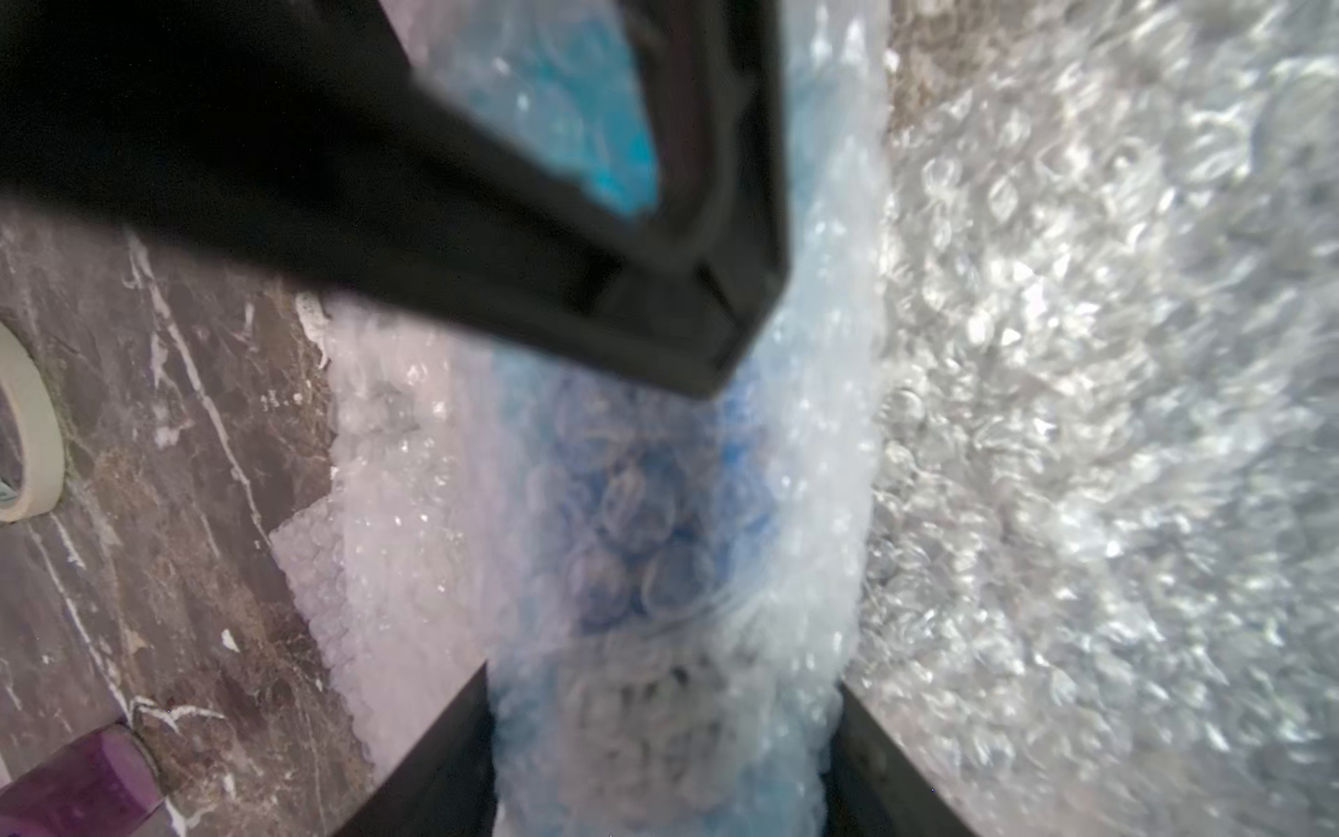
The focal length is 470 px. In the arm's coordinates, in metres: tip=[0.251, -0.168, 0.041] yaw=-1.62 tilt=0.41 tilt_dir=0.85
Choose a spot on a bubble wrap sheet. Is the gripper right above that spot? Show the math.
Bubble wrap sheet: pixel (1099, 664)
Going straight down, the gripper lands at: (693, 593)
Gap right in the picture ≈ 0.088 m
Gap up in the picture ≈ 0.001 m
Picture right, in the arm's axes = (cos(yaw), sin(yaw)) = (cos(-1.62), sin(-1.62)) = (-0.049, -0.999)
Picture up, in the arm's axes = (-sin(yaw), cos(yaw)) = (0.999, -0.049)
Move = gap right × picture right + gap up × picture up = 0.088 × (-0.049, -0.999) + 0.001 × (0.999, -0.049) = (-0.003, -0.088) m
Goal = tip + move = (0.251, -0.168) + (-0.003, -0.088) = (0.248, -0.256) m
Length of the move = √((-0.003)² + (-0.088)²) = 0.088 m
Lined up (within 0.02 m)? 0.088 ≥ 0.02, so no
